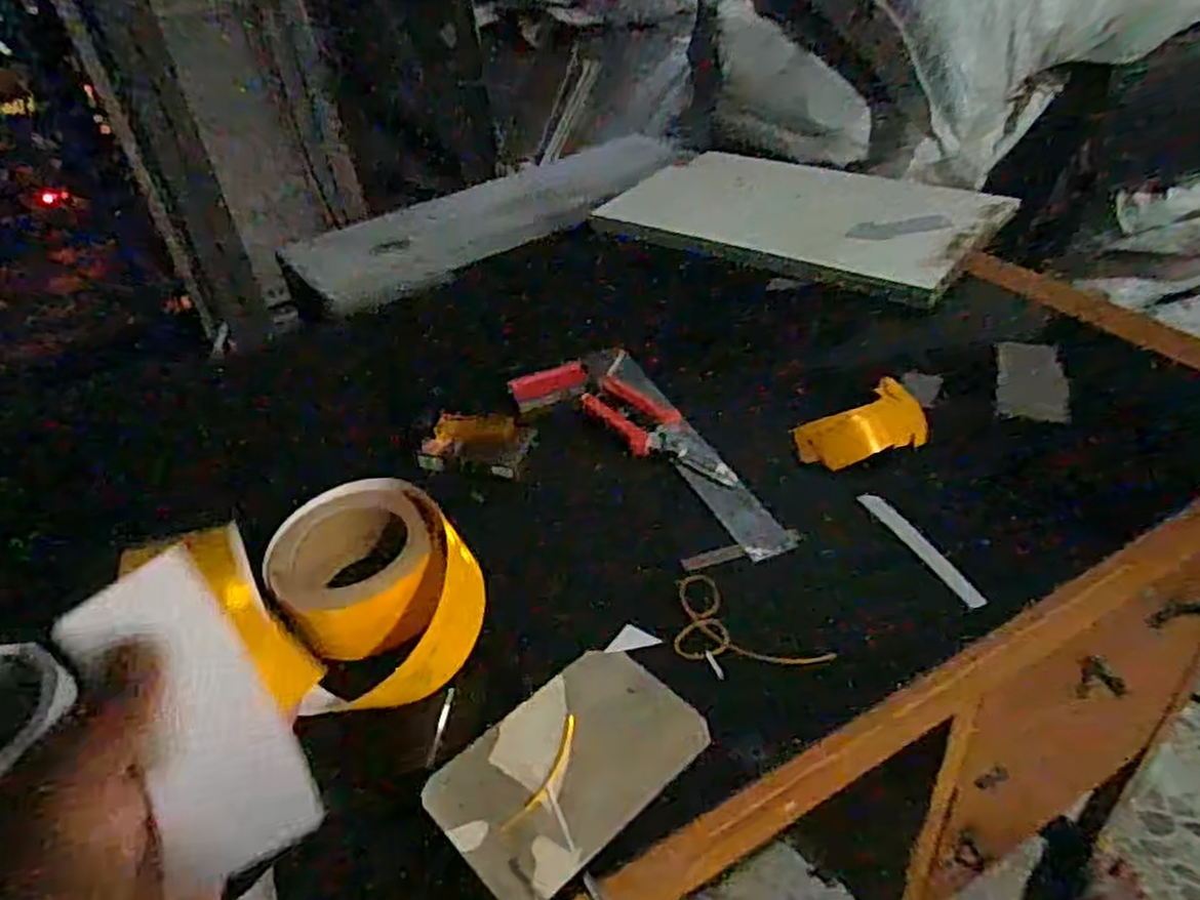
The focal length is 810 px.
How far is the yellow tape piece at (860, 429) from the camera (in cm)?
66.8
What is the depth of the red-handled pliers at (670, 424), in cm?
68.9
